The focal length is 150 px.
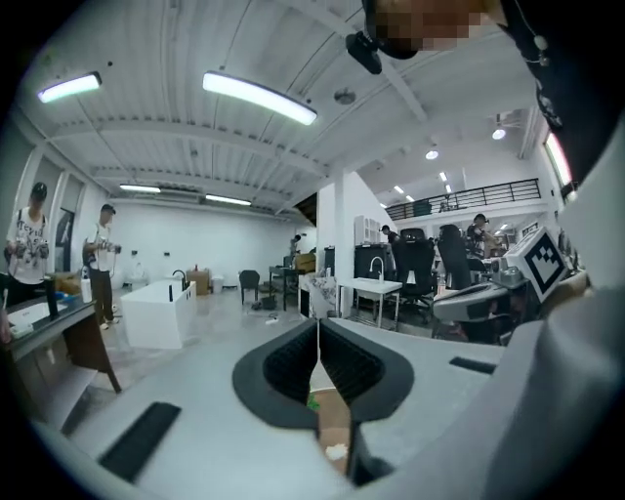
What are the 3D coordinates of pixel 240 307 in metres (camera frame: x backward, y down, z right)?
(-2.763, 1.226, -1.534)

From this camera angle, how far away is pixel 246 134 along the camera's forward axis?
5.758ft

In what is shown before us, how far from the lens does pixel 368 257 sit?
2172 millimetres

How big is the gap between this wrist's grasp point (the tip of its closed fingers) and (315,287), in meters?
2.034

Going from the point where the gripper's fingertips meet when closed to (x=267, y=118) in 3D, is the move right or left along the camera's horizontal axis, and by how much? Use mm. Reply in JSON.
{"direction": "left", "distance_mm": 634}

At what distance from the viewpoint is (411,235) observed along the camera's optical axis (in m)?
1.595

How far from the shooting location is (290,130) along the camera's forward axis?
1771 mm

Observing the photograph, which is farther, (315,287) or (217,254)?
(217,254)

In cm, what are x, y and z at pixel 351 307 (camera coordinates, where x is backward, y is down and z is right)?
(-222.0, 93.8, 57.9)

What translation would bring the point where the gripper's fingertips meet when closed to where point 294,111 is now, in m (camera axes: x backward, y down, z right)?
(-1.043, -1.415, -0.209)

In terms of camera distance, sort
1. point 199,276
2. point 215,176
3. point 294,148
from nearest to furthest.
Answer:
point 294,148 < point 215,176 < point 199,276

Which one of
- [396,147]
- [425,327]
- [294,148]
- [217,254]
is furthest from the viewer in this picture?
[217,254]

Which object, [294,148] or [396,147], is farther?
[294,148]

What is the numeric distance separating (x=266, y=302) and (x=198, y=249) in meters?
2.839

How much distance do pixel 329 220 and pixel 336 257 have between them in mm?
1185

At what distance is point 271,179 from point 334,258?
2279mm

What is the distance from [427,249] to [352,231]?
1161 mm

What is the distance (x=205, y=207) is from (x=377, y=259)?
4.535 metres

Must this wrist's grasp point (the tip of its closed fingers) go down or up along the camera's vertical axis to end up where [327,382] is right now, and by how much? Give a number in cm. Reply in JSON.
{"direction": "down", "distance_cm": 110.2}

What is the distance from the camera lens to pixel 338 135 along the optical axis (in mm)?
1874

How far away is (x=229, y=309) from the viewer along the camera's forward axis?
2.590 meters

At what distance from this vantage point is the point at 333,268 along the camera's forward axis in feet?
8.965

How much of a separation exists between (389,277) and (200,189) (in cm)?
472.2

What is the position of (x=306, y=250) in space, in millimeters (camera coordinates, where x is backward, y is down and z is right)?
(-5884, 89, -339)

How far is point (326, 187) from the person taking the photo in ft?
10.760

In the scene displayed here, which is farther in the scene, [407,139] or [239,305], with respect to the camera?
[239,305]

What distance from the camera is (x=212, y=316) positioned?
212.1 centimetres
